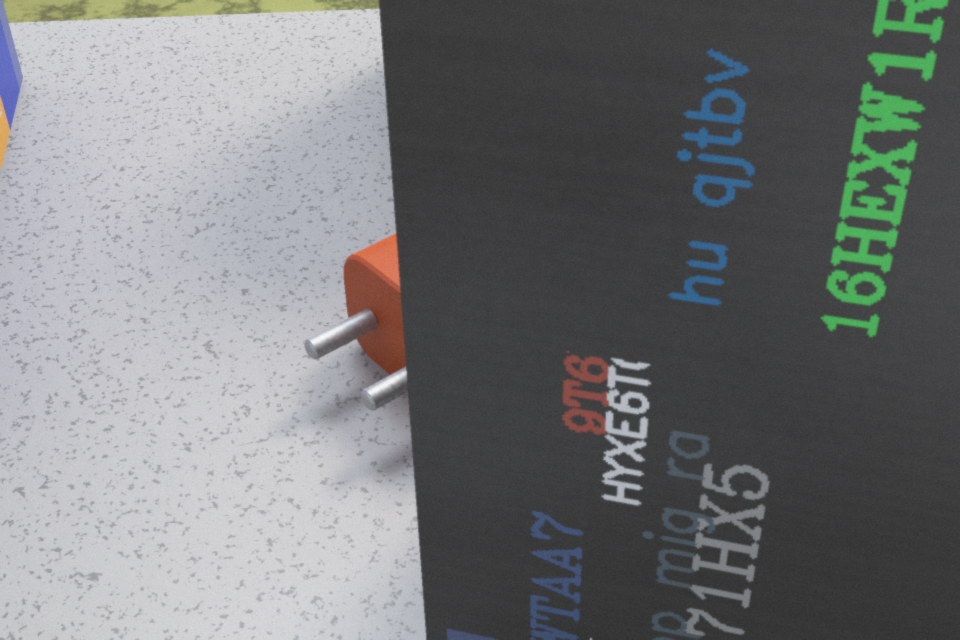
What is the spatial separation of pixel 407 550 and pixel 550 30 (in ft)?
0.412

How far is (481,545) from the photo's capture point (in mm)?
192

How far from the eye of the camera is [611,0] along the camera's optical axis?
0.439 feet

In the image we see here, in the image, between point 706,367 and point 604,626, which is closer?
point 706,367

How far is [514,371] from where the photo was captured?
0.169 m

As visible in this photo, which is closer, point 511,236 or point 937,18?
point 937,18

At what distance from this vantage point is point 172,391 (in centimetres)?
27.3

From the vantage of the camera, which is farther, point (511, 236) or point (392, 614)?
point (392, 614)

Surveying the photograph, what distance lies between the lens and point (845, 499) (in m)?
0.167

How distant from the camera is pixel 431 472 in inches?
7.27

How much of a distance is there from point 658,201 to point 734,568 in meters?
0.059

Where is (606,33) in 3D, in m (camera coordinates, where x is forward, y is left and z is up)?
(0.136, -0.013, 0.029)

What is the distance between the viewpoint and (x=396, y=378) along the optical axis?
25.2cm

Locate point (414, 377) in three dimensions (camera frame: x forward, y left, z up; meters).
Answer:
(0.174, 0.008, -0.007)

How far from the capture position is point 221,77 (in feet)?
1.220

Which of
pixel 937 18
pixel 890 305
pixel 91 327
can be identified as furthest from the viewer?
pixel 91 327

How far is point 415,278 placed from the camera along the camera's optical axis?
163 millimetres

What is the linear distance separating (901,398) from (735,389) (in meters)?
0.019

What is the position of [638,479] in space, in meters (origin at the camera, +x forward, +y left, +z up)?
(0.175, -0.021, -0.021)

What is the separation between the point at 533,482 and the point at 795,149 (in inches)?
2.47

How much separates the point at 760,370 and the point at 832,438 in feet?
0.043

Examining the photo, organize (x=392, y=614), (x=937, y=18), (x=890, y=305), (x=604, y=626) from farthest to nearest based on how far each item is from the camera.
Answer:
(x=392, y=614), (x=604, y=626), (x=890, y=305), (x=937, y=18)

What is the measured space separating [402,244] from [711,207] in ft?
0.123
